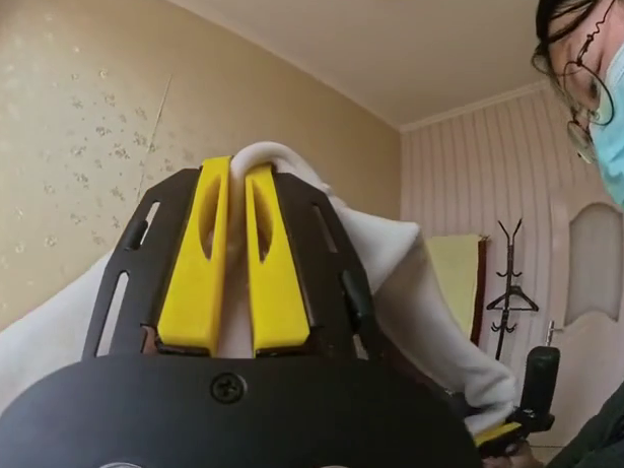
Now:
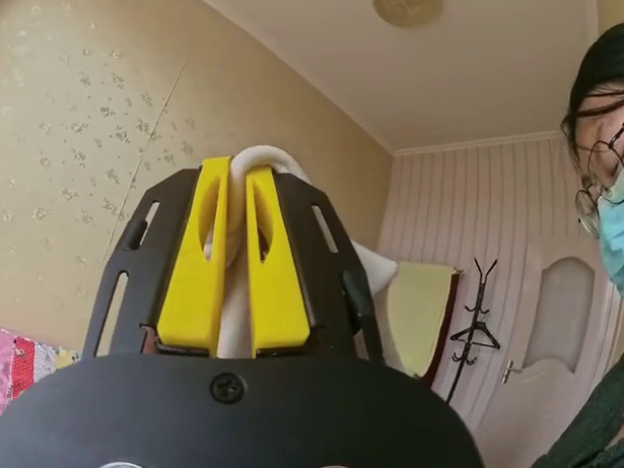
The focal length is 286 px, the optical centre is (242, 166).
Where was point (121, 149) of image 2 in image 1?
[120, 166]
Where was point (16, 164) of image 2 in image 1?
[22, 196]
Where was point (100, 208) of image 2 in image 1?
[110, 227]
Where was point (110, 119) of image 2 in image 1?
[106, 138]
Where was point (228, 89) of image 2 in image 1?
[220, 90]
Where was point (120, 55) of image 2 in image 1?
[106, 74]
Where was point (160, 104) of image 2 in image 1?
[153, 115]
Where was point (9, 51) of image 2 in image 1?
[0, 89]
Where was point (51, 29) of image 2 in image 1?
[36, 62]
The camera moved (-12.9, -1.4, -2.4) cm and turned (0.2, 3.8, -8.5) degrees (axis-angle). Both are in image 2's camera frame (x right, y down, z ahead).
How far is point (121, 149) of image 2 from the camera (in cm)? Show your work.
Match in image 1: (120, 166)
Lens distortion: too large to triangulate
Depth: about 184.0 cm
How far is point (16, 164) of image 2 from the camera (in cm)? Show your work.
Match in image 1: (22, 196)
Lens distortion: too large to triangulate
Depth: about 146.0 cm
